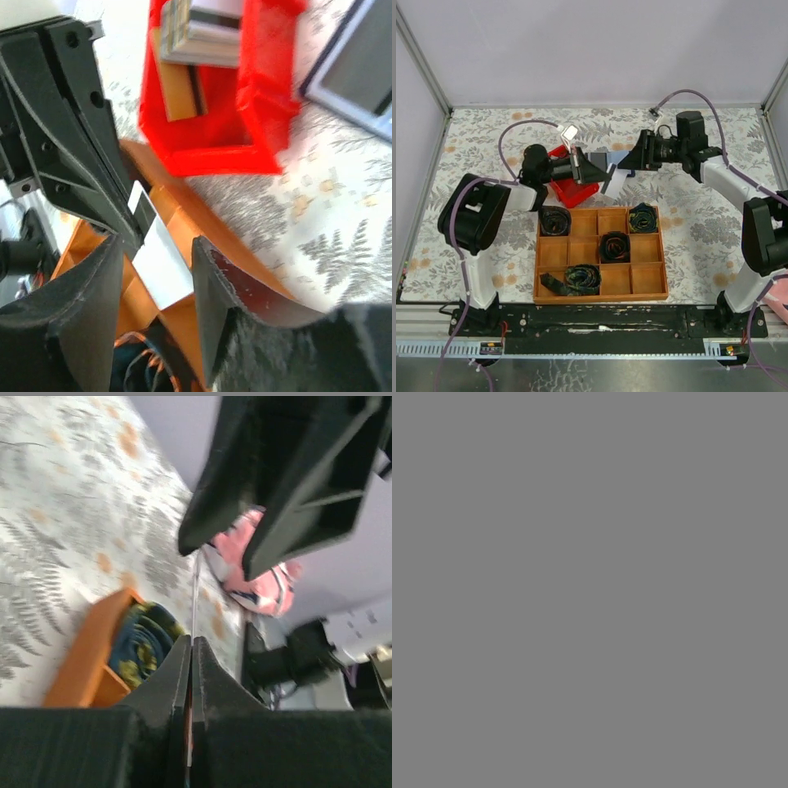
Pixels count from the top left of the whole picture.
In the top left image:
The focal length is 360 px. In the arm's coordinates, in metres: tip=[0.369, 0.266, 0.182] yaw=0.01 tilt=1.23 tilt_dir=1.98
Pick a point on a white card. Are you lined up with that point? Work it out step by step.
White card: at (162, 259)
Where the gripper would land if it went straight down: (337, 248)
Gap right in the image ≈ -0.019 m
Gap up in the image ≈ -0.008 m
Image right, in the arm's axes = (cos(yaw), sin(yaw)) = (cos(0.01), sin(0.01)) = (1.000, 0.010)
Image up, in the arm's axes = (-sin(yaw), cos(yaw)) = (-0.010, 1.000)
Move = gap right × image right + gap up × image up = -0.019 × (1.000, 0.010) + (-0.008) × (-0.010, 1.000) = (-0.019, -0.008) m
New position = tip + move = (0.369, 0.266) + (-0.019, -0.008) = (0.350, 0.258) m
Distance to move = √((-0.019)² + (-0.008)²) = 0.021 m
Lined up (within 0.02 m)? 0.021 ≥ 0.02, so no
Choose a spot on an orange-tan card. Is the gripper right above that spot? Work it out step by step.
Orange-tan card: at (177, 89)
Where the gripper would land if it went straight down: (337, 248)
Gap right in the image ≈ -0.113 m
Gap up in the image ≈ 0.153 m
Image right, in the arm's axes = (cos(yaw), sin(yaw)) = (cos(0.01), sin(0.01)) = (1.000, 0.010)
Image up, in the arm's axes = (-sin(yaw), cos(yaw)) = (-0.010, 1.000)
Move = gap right × image right + gap up × image up = -0.113 × (1.000, 0.010) + 0.153 × (-0.010, 1.000) = (-0.115, 0.152) m
New position = tip + move = (0.369, 0.266) + (-0.115, 0.152) = (0.254, 0.418) m
Distance to move = √((-0.115)² + 0.152²) = 0.191 m
Lined up (within 0.02 m)? 0.191 ≥ 0.02, so no
